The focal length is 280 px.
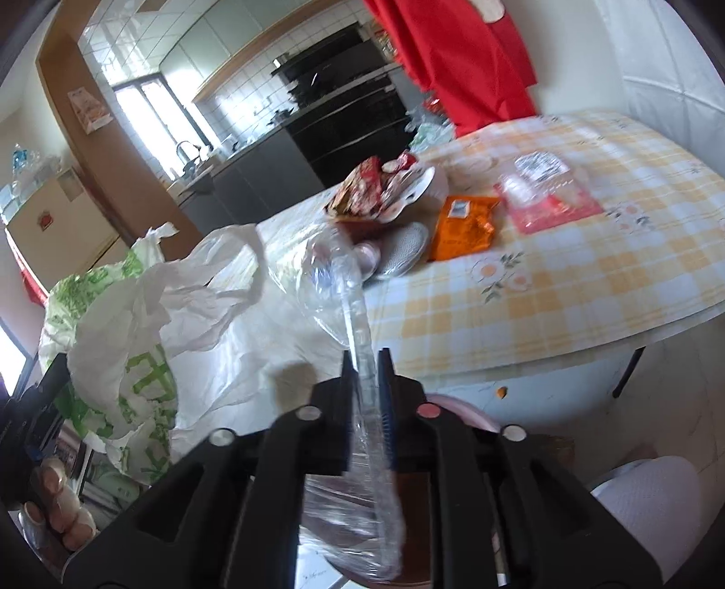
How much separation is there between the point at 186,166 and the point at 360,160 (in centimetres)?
146.0

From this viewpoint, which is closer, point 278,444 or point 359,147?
point 278,444

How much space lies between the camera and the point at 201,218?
1.45 meters

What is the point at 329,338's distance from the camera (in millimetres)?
163

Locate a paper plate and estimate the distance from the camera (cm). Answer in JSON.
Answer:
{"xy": [417, 192], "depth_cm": 36.7}

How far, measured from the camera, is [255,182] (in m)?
1.95

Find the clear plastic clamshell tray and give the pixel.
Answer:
(338, 290)

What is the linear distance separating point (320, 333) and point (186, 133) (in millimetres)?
3119

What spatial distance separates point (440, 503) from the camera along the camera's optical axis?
4.5cm

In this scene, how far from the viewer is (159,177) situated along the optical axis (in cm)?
170.3

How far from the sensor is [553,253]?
0.24m

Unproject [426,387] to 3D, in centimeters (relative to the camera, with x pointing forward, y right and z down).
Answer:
(22.5, 5.4, 8.3)

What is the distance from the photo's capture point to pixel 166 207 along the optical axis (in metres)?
1.14

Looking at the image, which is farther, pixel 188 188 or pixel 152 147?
pixel 152 147

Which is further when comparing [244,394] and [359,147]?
[359,147]

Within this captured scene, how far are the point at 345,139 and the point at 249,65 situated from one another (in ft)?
4.66

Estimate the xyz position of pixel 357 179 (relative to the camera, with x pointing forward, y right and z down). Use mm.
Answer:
(385, -9, -162)

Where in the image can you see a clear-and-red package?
(548, 200)

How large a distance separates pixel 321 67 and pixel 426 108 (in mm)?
1260

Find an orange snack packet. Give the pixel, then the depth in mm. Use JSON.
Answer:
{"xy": [462, 222], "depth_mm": 327}

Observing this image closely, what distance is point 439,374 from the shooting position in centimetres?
22.3
